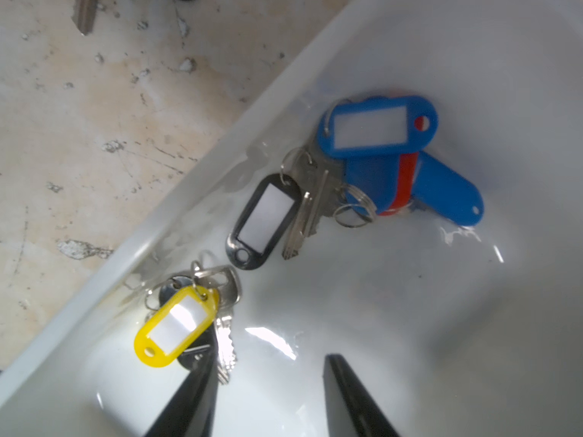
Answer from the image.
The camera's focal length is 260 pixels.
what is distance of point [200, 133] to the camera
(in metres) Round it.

0.12 m

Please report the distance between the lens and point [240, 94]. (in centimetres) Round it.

12 cm

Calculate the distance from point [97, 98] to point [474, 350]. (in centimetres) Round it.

23 cm

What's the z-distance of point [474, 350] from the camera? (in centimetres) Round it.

14 cm

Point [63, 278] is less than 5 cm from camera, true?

no

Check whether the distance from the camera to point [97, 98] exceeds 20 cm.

no

